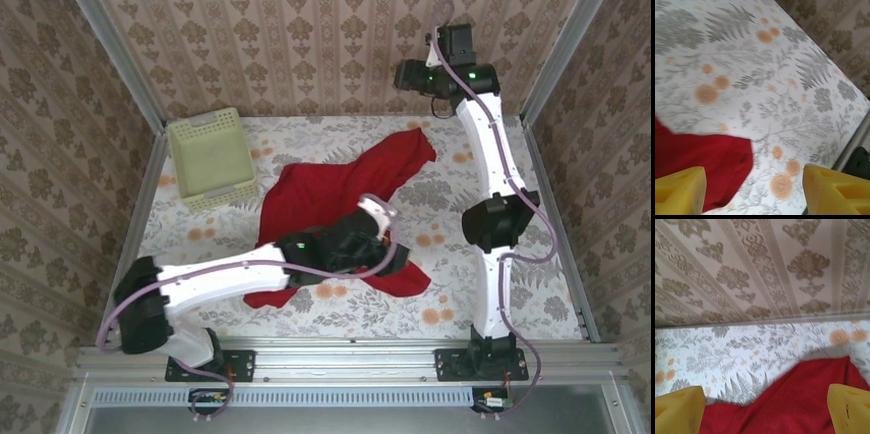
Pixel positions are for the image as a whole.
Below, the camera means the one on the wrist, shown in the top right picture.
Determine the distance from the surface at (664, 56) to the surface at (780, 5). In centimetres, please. 42.3 cm
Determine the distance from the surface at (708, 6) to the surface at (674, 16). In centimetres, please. 8.9 cm
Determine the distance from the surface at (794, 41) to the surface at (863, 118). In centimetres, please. 25.9 cm
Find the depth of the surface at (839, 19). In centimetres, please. 49.5 cm
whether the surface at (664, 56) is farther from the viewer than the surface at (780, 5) no
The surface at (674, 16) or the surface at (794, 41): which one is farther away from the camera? the surface at (794, 41)
